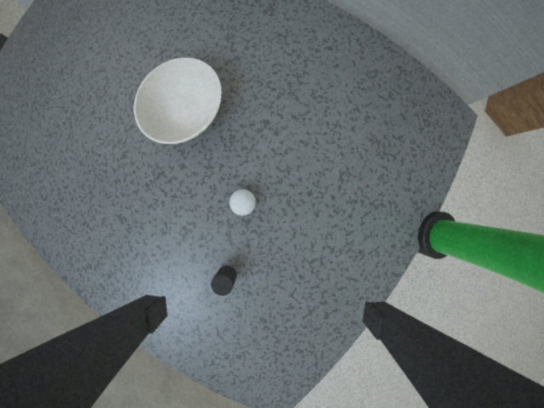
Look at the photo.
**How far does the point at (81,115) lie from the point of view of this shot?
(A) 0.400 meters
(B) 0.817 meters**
A

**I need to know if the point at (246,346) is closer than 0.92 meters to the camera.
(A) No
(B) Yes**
B

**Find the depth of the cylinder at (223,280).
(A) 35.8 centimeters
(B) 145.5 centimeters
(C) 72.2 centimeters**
A

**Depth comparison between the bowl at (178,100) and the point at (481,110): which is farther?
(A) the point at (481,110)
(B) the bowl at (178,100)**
A

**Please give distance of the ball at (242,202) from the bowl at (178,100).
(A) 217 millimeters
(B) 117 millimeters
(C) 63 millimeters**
A

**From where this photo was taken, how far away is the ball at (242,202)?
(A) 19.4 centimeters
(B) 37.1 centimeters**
B

